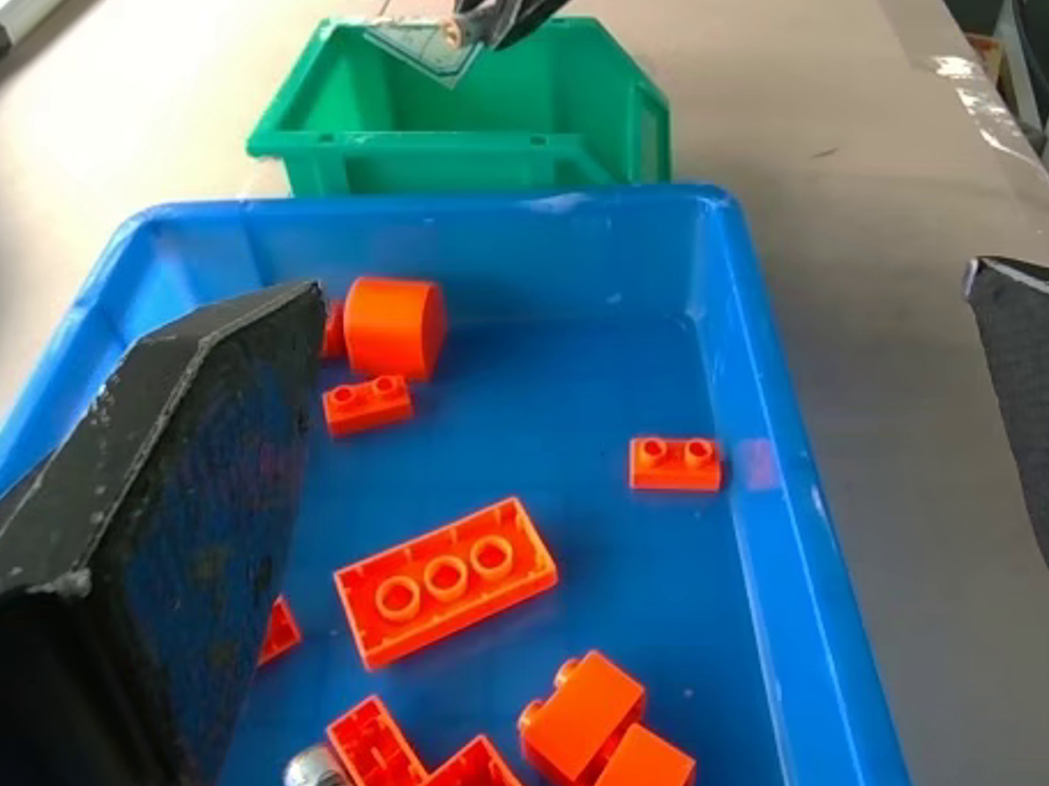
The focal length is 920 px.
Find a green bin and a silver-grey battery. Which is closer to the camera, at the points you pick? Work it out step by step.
Green bin: at (559, 109), depth ≈ 44.1 cm
Silver-grey battery: at (314, 771), depth ≈ 22.6 cm
Comparison: 22.6 < 44.1
Answer: silver-grey battery
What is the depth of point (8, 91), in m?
0.547
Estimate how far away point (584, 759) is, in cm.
22.4
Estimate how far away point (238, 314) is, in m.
0.080
